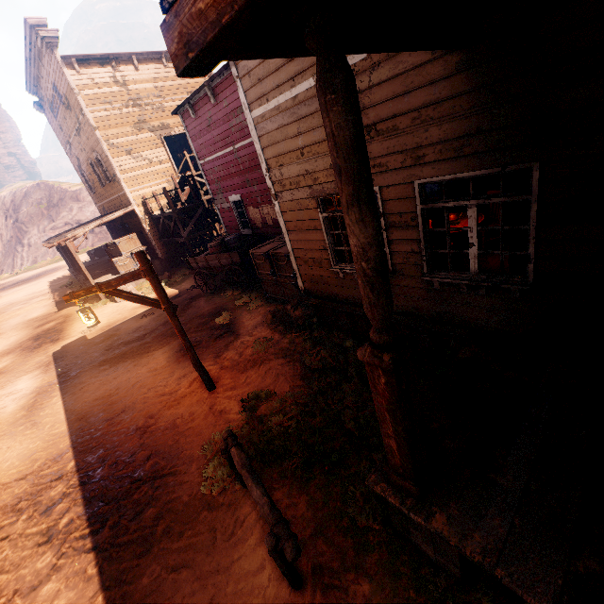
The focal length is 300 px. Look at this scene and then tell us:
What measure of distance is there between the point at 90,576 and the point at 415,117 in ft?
24.4

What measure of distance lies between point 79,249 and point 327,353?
57553 mm

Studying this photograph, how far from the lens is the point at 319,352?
7.05 meters

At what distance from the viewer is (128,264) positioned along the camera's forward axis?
1753cm

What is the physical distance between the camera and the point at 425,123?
3811 millimetres

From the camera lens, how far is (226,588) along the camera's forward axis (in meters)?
3.52

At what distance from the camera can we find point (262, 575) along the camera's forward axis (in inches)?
139

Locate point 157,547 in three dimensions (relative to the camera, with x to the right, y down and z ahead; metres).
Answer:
(-1.99, 3.38, 4.15)

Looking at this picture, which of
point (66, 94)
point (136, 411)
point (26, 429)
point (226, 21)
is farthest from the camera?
point (66, 94)

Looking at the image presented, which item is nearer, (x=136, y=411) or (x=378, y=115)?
(x=378, y=115)

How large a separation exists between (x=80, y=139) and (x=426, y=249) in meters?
22.2

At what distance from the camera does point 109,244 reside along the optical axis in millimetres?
17297

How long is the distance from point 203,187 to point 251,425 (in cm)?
1811

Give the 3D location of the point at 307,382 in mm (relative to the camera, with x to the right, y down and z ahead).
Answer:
(107, 1666, 6234)

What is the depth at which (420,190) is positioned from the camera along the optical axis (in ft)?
14.0

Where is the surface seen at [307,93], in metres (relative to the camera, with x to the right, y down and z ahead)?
(0.08, -3.29, 4.77)

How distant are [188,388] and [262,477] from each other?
347 centimetres

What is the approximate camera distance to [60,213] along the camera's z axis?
51.8m

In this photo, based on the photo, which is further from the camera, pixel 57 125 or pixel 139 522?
pixel 57 125

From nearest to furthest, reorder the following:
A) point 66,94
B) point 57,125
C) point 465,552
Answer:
point 465,552, point 66,94, point 57,125

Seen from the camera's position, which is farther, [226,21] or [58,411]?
[58,411]

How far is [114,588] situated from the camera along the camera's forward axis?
3.86 metres

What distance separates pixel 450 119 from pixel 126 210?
18.0 m
